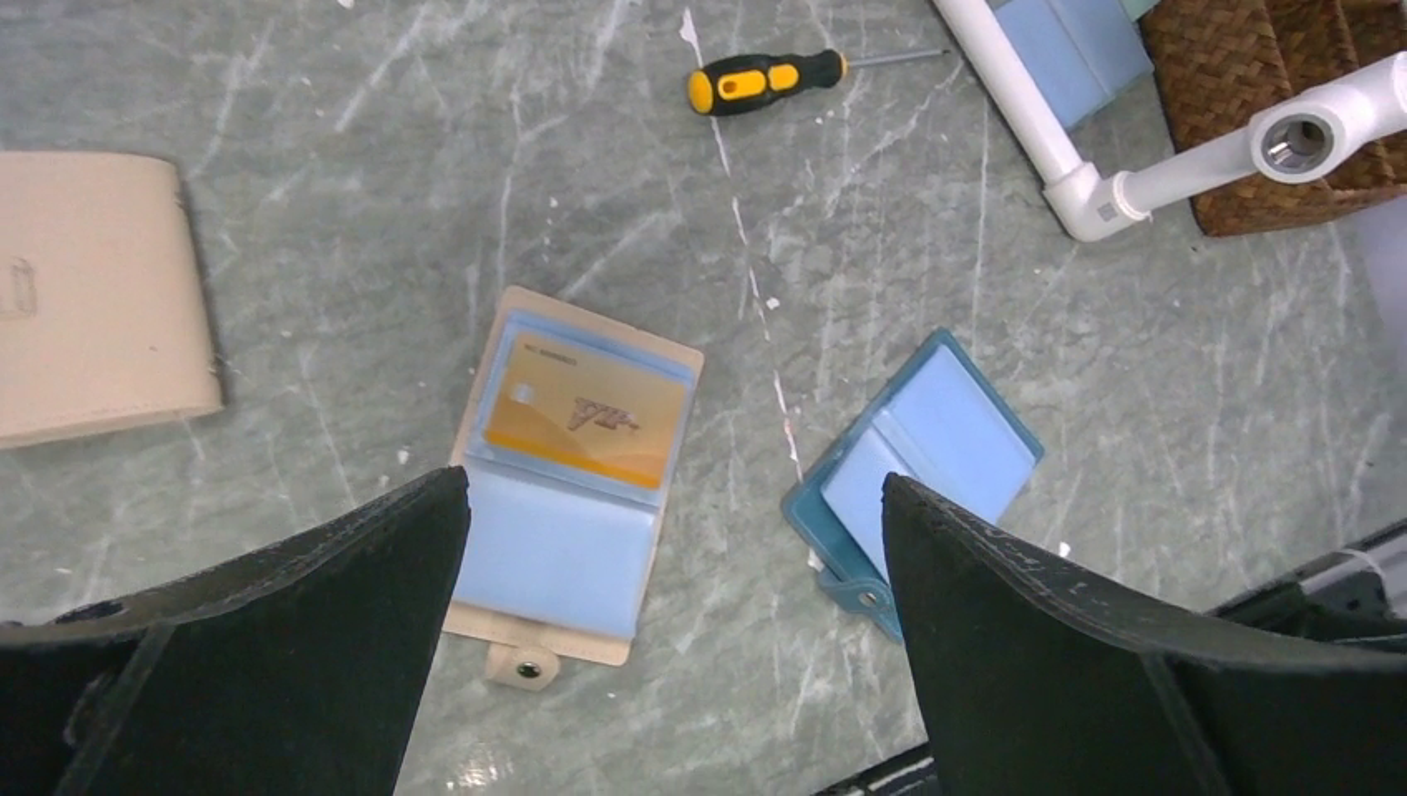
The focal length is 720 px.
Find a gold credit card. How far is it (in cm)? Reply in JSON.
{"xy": [588, 410], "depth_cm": 34.2}
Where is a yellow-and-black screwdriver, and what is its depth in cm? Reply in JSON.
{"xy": [740, 83], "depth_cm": 37.9}
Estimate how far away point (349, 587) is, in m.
0.099
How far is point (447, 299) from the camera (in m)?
0.335
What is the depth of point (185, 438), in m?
0.289
